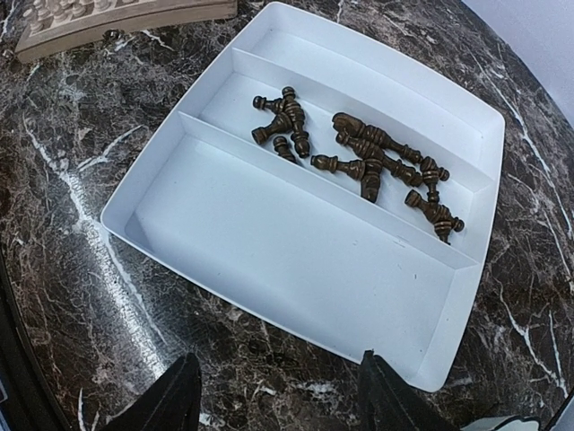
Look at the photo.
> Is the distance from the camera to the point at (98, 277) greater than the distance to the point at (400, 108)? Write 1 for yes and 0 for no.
0
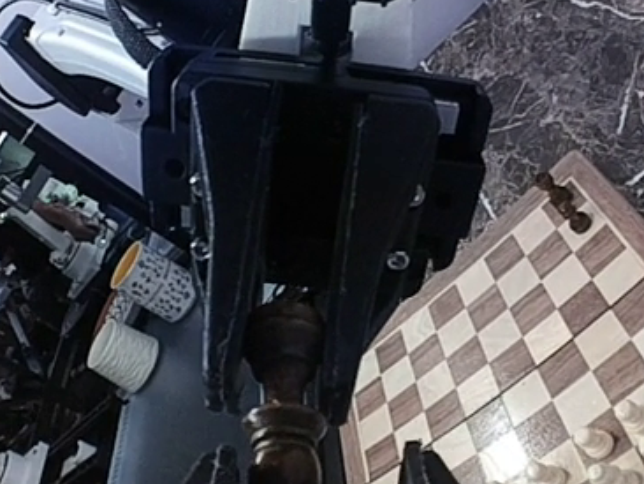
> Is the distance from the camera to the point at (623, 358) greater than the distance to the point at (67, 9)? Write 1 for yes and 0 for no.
0
